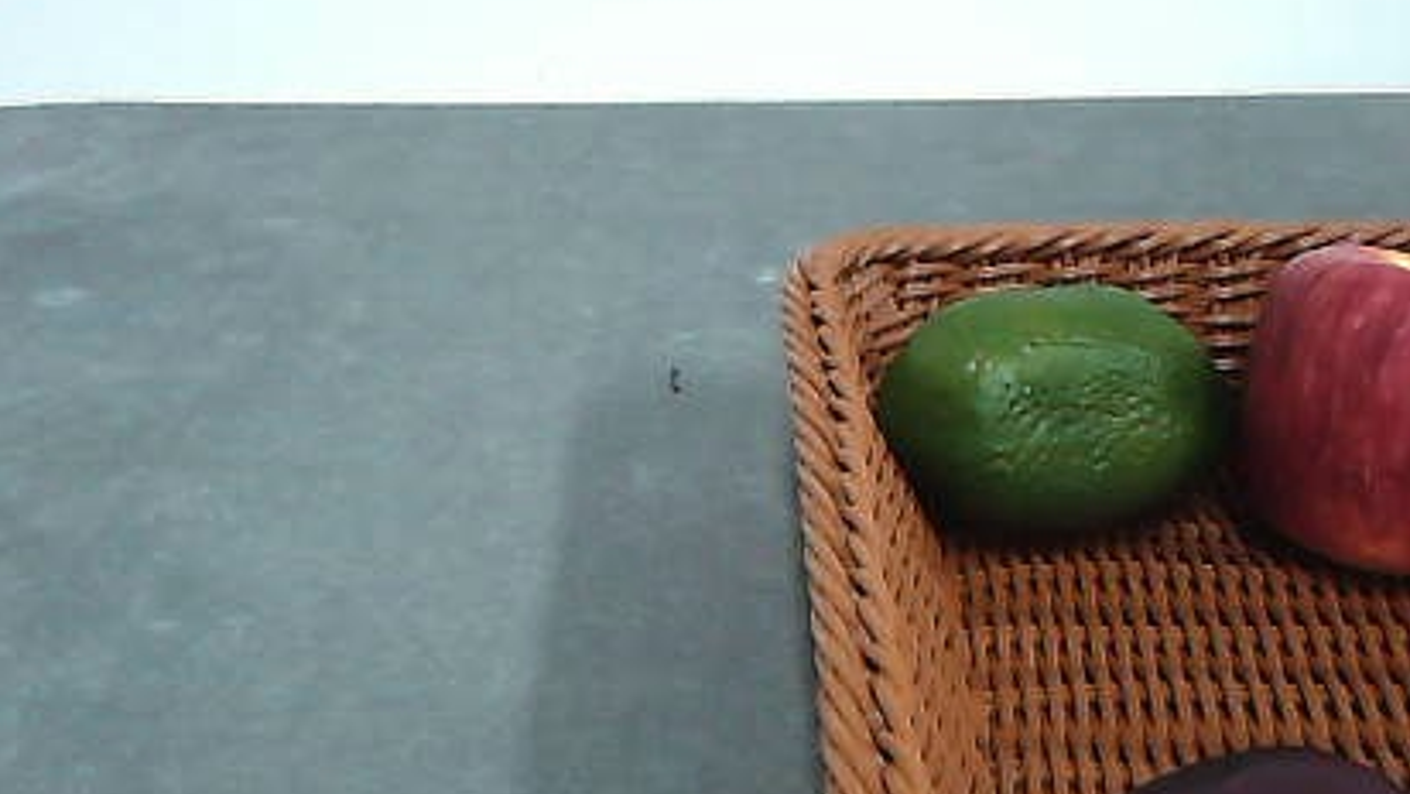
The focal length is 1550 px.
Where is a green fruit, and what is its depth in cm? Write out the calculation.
Location: (1055, 408)
Edges: (1052, 289), (1052, 528)
Apparent size = 528 - 289 = 239 px
Actual size ≈ 5.5 cm
Distance from the camera = focal length · actual size / apparent size = 1550 · 5.5 / 239 = 35.7 cm
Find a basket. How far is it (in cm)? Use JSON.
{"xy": [1001, 686], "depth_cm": 32.3}
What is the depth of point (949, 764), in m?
0.266
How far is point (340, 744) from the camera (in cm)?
32.8
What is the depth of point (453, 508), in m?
0.411
